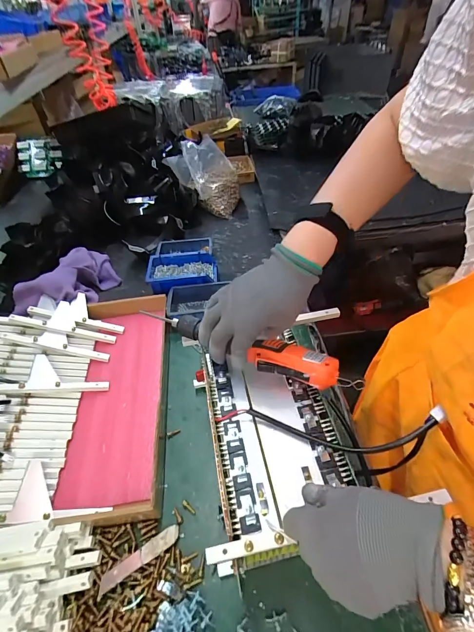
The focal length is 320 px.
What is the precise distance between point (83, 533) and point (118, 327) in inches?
14.64

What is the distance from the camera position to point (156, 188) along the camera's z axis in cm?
95.5

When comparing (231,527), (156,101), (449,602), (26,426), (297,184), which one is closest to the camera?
(449,602)

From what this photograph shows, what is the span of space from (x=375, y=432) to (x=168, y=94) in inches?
62.77

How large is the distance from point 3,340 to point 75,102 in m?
1.30

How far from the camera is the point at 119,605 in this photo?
378 mm

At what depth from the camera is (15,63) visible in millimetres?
878

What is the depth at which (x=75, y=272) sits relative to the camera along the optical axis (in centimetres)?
72.4

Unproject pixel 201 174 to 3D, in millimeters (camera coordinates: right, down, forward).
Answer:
(-109, -430, 975)

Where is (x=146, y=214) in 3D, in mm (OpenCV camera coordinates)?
(-259, -288, 914)

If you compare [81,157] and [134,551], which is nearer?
[134,551]

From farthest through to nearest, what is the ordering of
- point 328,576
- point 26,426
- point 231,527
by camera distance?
point 26,426, point 231,527, point 328,576

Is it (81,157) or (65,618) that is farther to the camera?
(81,157)

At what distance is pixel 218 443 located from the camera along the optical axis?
0.38 metres

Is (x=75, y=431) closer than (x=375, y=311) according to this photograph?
Yes

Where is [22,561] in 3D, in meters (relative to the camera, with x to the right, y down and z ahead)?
(-0.252, 0.288, 0.378)

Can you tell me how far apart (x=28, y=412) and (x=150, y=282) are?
33.2 cm

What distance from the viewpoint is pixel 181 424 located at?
21.33 inches

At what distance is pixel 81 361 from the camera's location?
0.62m

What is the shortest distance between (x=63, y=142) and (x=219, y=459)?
1.48m

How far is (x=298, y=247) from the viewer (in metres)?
0.38

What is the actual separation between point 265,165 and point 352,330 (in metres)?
0.74

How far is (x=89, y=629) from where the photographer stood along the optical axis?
366 mm
